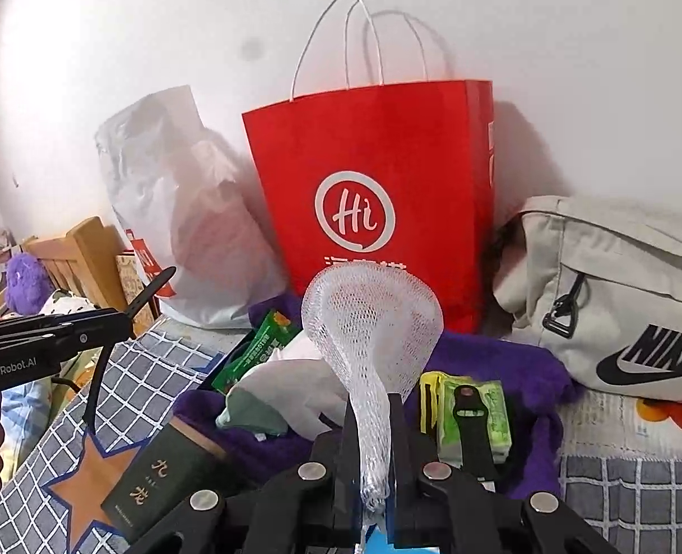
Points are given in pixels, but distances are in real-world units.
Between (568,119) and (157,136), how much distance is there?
436mm

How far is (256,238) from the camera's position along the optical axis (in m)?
0.439

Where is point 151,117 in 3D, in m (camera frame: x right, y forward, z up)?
(-0.206, 0.305, 0.176)

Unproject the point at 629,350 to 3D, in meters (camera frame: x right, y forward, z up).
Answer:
(0.255, 0.223, -0.059)

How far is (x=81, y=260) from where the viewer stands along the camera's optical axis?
0.789m

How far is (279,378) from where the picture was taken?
26.5 centimetres

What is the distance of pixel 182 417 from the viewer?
0.986 ft

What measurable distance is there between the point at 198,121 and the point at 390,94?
9.01 inches

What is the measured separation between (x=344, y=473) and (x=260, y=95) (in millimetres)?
488

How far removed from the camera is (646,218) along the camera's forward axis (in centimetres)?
21.9

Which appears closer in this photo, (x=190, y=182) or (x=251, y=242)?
(x=190, y=182)

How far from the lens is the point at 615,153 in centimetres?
27.0

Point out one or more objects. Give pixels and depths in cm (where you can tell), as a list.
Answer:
- dark green box (160,480): 21.5 cm
- beige Nike pouch (642,304): 21.0 cm
- white mesh pouch (373,321)

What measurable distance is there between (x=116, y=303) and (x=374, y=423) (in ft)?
3.349

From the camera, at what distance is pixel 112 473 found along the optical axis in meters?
0.285

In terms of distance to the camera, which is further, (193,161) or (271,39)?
(271,39)

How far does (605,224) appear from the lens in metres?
0.223

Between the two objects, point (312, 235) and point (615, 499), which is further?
point (312, 235)
